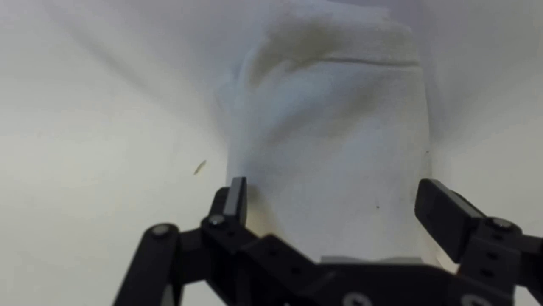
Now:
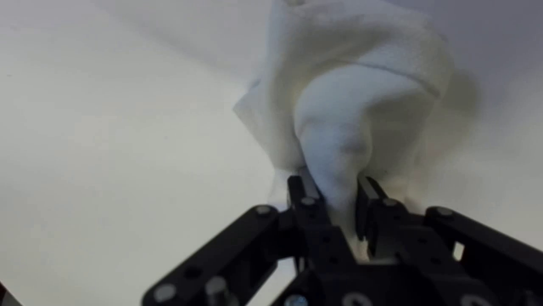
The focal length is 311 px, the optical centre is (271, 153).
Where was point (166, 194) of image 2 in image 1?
[23, 196]
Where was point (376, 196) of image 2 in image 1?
on the gripper
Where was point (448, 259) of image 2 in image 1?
on the gripper
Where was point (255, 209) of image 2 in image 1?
on the gripper
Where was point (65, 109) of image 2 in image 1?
out of view
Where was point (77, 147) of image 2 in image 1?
out of view
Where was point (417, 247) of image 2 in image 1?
on the gripper
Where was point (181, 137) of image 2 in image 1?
[56, 140]
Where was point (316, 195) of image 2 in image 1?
on the gripper
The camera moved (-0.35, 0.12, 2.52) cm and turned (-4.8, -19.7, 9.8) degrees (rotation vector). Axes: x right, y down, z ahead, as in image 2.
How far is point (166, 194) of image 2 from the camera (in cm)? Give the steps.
Match in image 1: (23, 196)
Lens distortion: small
Corrected for the turn = (23, 196) rotated by (4.8, 19.7, -9.8) degrees = (172, 190)
Disparity in x = 172 - 166 = 6 px, too small to triangulate
Depth ~ 23.4 cm
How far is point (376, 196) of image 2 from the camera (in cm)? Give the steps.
Match in image 1: it moves with the camera, so can't triangulate
Depth ~ 13.7 cm
